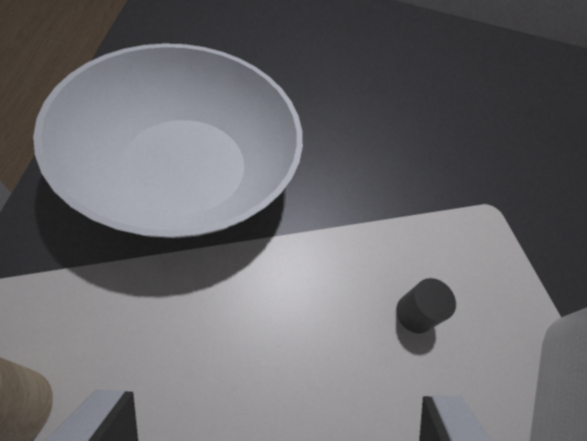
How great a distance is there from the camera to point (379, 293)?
0.649ft

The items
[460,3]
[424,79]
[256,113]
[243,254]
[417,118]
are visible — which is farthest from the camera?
[460,3]

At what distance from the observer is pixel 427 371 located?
181mm

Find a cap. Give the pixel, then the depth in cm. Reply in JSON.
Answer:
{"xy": [426, 306], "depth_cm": 17.3}

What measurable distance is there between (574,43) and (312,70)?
408 millimetres

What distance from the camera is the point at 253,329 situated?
0.180m

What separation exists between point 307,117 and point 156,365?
17.3 cm

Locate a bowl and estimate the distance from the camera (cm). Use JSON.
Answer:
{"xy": [168, 140], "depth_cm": 22.2}

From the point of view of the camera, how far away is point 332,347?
18.0 centimetres

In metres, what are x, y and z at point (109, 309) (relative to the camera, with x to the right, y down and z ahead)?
(-0.082, 0.039, 0.175)

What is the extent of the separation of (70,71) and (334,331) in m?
1.692

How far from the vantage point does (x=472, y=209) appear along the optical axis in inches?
9.28

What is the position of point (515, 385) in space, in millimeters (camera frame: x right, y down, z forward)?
(110, 81, 184)

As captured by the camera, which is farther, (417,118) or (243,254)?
(417,118)

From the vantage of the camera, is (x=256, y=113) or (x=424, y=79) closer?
(x=256, y=113)

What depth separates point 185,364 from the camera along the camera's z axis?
168mm

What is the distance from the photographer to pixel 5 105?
1375 millimetres

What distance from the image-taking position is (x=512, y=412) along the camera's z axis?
0.580ft

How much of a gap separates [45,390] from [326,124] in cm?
20.2
